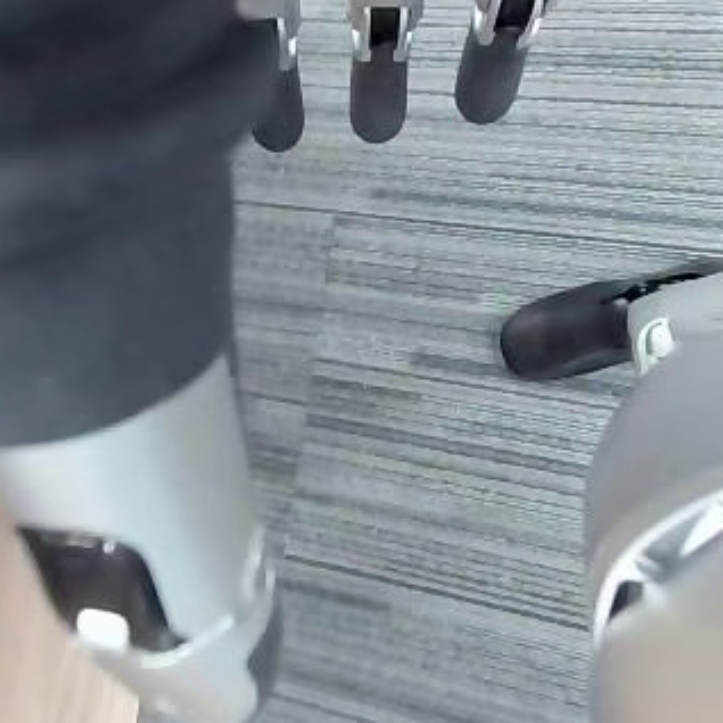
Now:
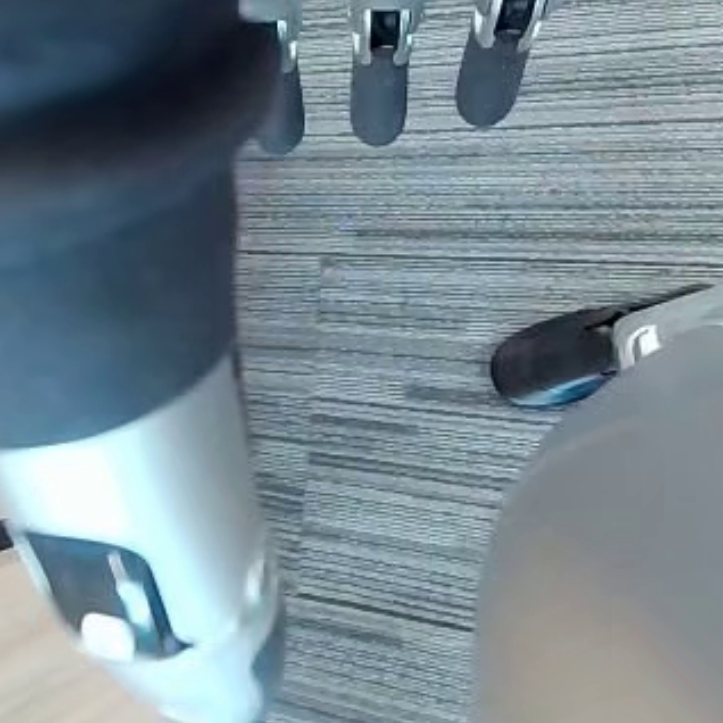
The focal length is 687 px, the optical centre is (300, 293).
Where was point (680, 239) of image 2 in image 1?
[701, 225]
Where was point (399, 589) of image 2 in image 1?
[390, 556]
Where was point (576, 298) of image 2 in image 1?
[592, 276]
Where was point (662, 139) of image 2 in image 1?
[693, 124]
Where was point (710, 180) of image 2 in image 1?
out of view
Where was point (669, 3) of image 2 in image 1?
out of view
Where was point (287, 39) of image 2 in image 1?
on the gripper
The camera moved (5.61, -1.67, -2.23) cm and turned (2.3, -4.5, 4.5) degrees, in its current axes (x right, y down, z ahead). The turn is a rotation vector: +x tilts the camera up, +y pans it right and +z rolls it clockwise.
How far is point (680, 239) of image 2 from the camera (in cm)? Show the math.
Match in image 1: (701, 225)
Lens distortion: small
Without the rotation = (701, 225) rotated by (-2.3, 4.5, -4.5) degrees = (769, 215)
Shift in x = 769 - 680 = 89 px
Pixels from centre = 769 - 300 = 469 px
Depth = (focal length * move right - pixels from centre * move ahead) / shift = (687 * 5.61 - 469 * (-2.23)) / 89 = (3854.07 - (-1045.87)) / 89 = 4899.94 / 89 = 55.1 cm
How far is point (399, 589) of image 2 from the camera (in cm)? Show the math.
Match in image 1: (390, 556)
Lens distortion: small
Without the rotation = (390, 556) rotated by (-2.3, 4.5, -4.5) degrees = (470, 582)
Shift in x = 470 - 399 = 71 px
Pixels from centre = 470 - 300 = 170 px
Depth = (focal length * move right - pixels from centre * move ahead) / shift = (687 * 5.61 - 170 * (-2.23)) / 71 = (3854.07 - (-379.1)) / 71 = 4233.17 / 71 = 59.6 cm
